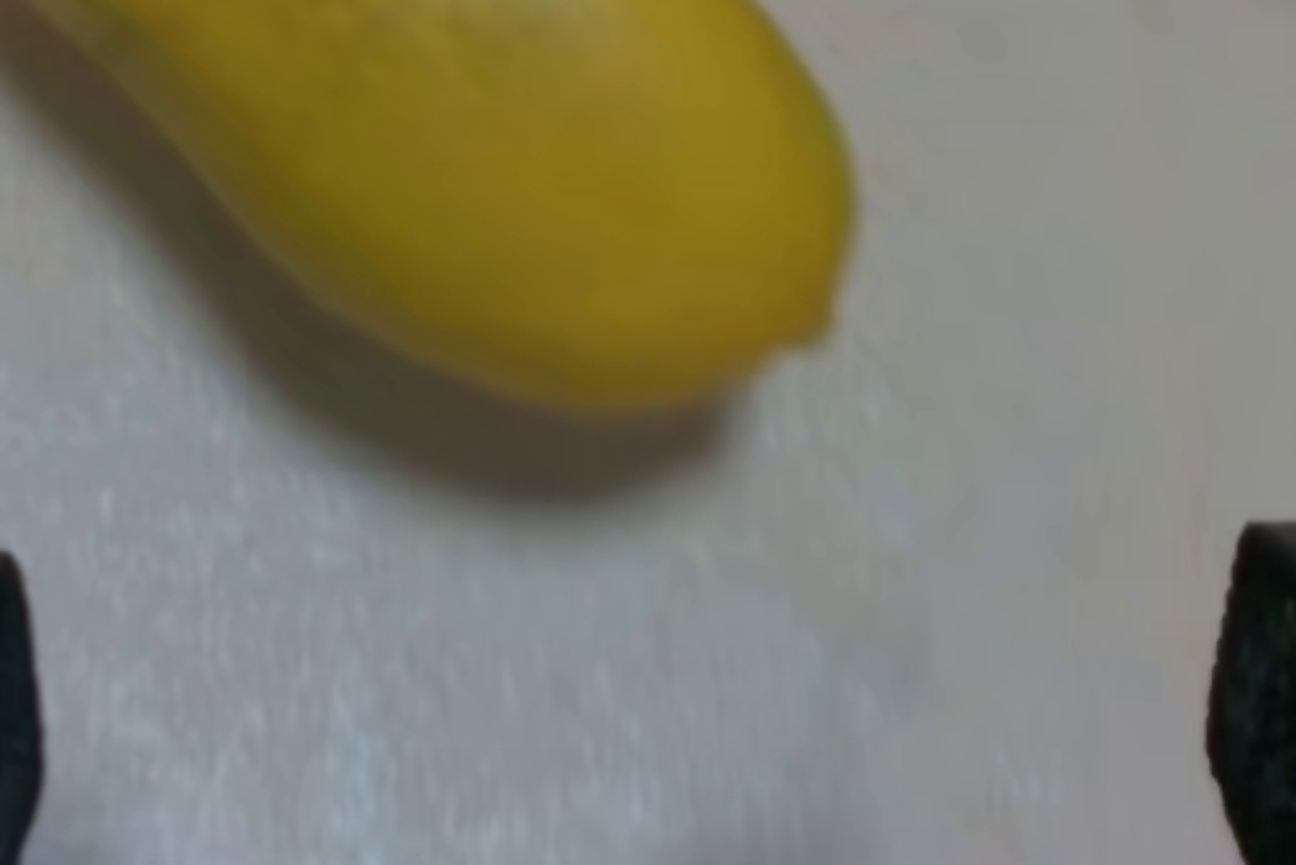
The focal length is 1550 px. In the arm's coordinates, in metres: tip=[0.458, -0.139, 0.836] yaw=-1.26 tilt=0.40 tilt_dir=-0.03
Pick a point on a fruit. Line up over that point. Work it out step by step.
Fruit: pixel (440, 49)
Spot straight below the gripper: (475, 462)
Gap right in the image ~ -0.010 m
Gap up in the image ~ 0.050 m
Image right, in the arm's axes = (cos(yaw), sin(yaw)) = (cos(-1.26), sin(-1.26)) = (0.306, -0.952)
Image up, in the arm's axes = (-sin(yaw), cos(yaw)) = (0.952, 0.306)
Move = gap right * image right + gap up * image up = -0.010 * (0.306, -0.952) + 0.050 * (0.952, 0.306) = (0.045, 0.025) m
New position = tip + move = (0.458, -0.139) + (0.045, 0.025) = (0.503, -0.114) m
Length of the move = sqrt(0.045**2 + 0.025**2) = 0.051 m
Lined up before moving (within 0.02 m)? 0.051 >= 0.02, so no
